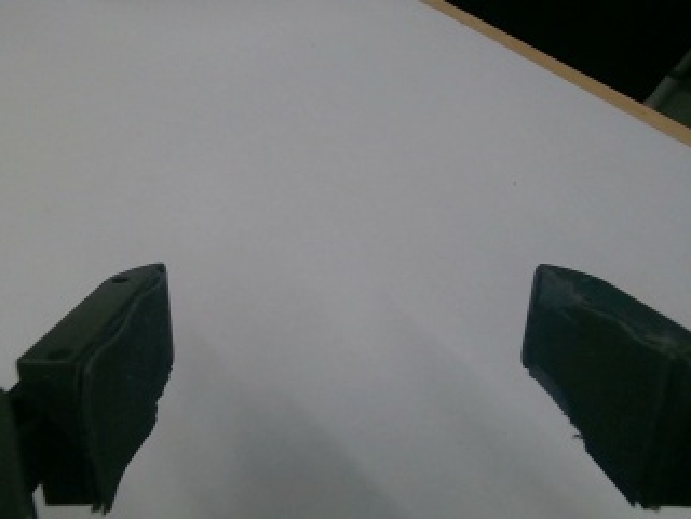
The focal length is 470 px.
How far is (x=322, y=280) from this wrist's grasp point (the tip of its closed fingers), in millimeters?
59

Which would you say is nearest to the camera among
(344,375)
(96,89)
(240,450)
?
(240,450)

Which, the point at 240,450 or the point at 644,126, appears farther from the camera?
the point at 644,126

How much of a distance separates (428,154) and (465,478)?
0.530 ft

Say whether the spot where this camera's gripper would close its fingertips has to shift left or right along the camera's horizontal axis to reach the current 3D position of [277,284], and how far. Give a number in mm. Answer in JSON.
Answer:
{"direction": "left", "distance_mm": 24}

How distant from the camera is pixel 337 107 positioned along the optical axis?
10.15 inches

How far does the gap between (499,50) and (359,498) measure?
1.185 ft

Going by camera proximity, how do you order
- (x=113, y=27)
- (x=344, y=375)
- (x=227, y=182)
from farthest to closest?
(x=113, y=27)
(x=227, y=182)
(x=344, y=375)

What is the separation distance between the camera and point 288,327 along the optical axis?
0.502 ft

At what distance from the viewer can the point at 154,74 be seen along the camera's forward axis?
23.6 cm

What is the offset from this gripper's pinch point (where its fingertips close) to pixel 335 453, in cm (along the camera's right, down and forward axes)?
(-0.3, 4.7, 1.7)

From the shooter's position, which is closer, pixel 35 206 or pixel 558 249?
pixel 35 206

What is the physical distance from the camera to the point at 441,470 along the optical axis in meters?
0.134

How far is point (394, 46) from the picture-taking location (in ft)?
1.094

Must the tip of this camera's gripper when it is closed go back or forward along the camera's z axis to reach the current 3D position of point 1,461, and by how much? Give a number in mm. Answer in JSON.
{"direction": "back", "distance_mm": 66}

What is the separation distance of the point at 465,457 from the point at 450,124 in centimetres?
19.4

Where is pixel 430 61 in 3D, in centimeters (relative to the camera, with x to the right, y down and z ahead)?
(5.8, -13.7, 33.1)

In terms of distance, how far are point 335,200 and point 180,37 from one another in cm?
15.6

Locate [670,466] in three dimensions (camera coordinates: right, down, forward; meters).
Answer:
(0.046, 0.029, 0.071)

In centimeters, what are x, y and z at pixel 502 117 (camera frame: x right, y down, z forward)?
(9.6, -8.7, 29.8)

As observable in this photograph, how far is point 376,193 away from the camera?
0.213 m

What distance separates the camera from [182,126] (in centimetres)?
21.2

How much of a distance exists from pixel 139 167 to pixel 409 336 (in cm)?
12.6

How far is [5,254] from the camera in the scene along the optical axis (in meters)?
0.143

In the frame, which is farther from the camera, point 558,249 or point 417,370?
point 558,249

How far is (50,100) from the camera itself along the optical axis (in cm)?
20.1

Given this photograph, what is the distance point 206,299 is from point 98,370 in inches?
3.59
